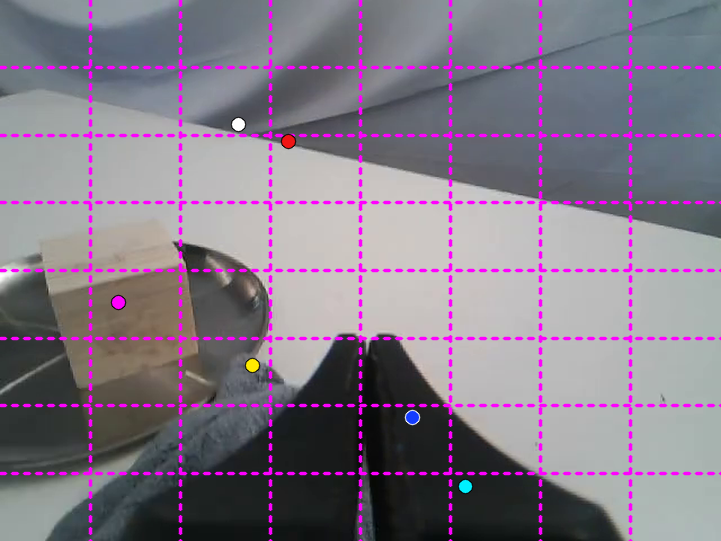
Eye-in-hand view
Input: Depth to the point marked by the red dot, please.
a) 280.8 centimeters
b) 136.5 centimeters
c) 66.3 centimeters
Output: b)
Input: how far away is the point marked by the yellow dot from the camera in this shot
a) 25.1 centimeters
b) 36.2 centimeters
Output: b)
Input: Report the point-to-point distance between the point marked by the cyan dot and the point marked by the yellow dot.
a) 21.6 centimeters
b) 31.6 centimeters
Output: b)
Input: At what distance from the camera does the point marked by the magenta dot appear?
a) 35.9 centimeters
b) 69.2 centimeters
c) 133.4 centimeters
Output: a)
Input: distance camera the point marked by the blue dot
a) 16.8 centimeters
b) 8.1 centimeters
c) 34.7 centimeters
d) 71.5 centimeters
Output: b)
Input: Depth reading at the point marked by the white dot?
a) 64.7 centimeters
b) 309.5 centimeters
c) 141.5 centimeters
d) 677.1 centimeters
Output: c)
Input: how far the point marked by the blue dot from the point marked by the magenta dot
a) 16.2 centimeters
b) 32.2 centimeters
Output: b)
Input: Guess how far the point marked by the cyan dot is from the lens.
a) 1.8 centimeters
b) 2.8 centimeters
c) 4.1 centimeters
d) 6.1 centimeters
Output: d)
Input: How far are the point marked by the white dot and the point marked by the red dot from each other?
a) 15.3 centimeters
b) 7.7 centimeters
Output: a)
